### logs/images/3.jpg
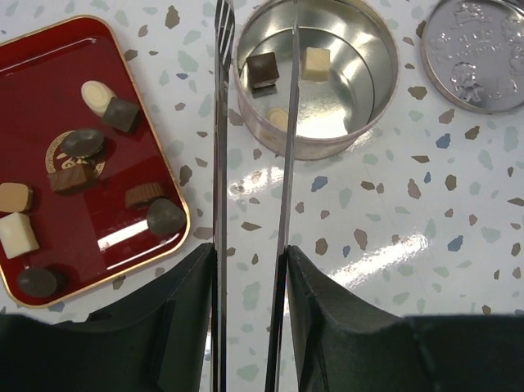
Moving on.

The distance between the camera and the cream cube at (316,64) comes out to 29.8cm.
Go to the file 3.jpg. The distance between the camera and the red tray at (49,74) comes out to 30.8cm.
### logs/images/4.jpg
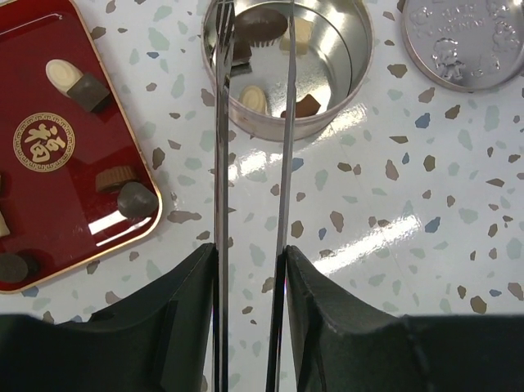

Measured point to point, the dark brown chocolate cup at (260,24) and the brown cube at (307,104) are 9.5cm apart.
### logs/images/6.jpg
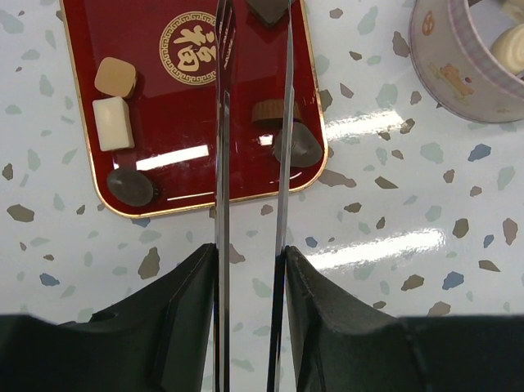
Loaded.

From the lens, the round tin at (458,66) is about 20.2cm away.
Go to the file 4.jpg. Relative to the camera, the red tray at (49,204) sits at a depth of 28.9cm.
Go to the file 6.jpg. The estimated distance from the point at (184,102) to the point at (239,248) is 11.9cm.
